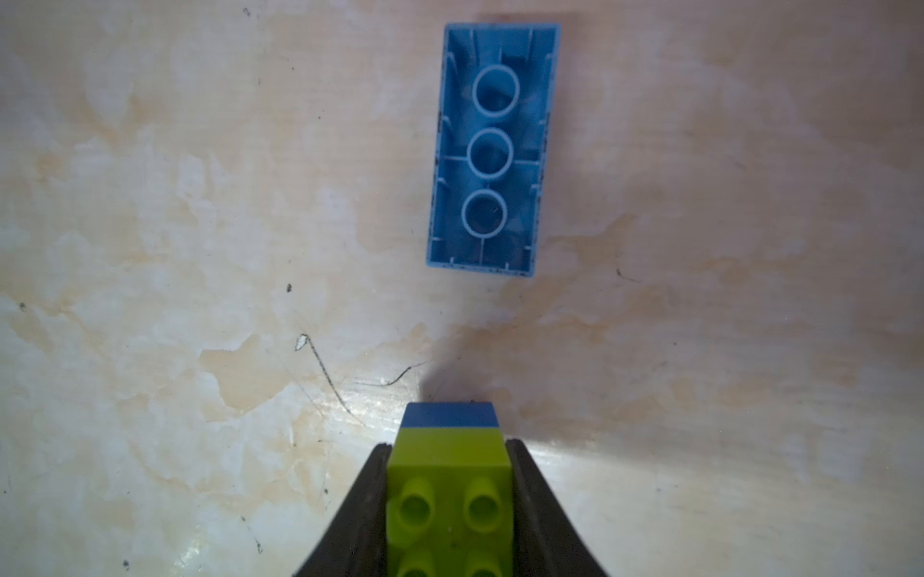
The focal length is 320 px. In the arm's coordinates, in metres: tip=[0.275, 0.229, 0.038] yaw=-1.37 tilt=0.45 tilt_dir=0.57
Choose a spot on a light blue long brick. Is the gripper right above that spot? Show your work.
Light blue long brick: pixel (492, 149)
Going straight down, the gripper lands at: (452, 461)
Gap right in the picture ~ 0.010 m
Gap up in the picture ~ 0.087 m
Picture right, in the arm's axes = (cos(yaw), sin(yaw)) = (cos(-1.37), sin(-1.37)) = (0.199, -0.980)
Picture up, in the arm's axes = (-sin(yaw), cos(yaw)) = (0.980, 0.199)
Move = gap right * picture right + gap up * picture up = 0.010 * (0.199, -0.980) + 0.087 * (0.980, 0.199) = (0.087, 0.008) m
Target = tip + move = (0.275, 0.229) + (0.087, 0.008) = (0.362, 0.237) m
Length of the move = sqrt(0.087**2 + 0.008**2) = 0.087 m
Lined up (within 0.02 m)? 0.087 >= 0.02, so no
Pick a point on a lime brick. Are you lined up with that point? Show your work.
Lime brick: pixel (449, 479)
Going straight down, the gripper lands at: (452, 461)
Gap right in the picture ~ 0.002 m
Gap up in the picture ~ 0.006 m, after correcting for the viewing angle (in raw pixels, the point is below the landing spot)
Picture right, in the arm's axes = (cos(yaw), sin(yaw)) = (cos(-1.37), sin(-1.37)) = (0.199, -0.980)
Picture up, in the arm's axes = (-sin(yaw), cos(yaw)) = (0.980, 0.199)
Move = gap right * picture right + gap up * picture up = 0.002 * (0.199, -0.980) + 0.006 * (0.980, 0.199) = (0.006, -0.001) m
Target = tip + move = (0.275, 0.229) + (0.006, -0.001) = (0.281, 0.228) m
Length of the move = sqrt(0.006**2 + (-0.001)**2) = 0.006 m
Lined up (within 0.02 m)? 0.006 < 0.02, so yes
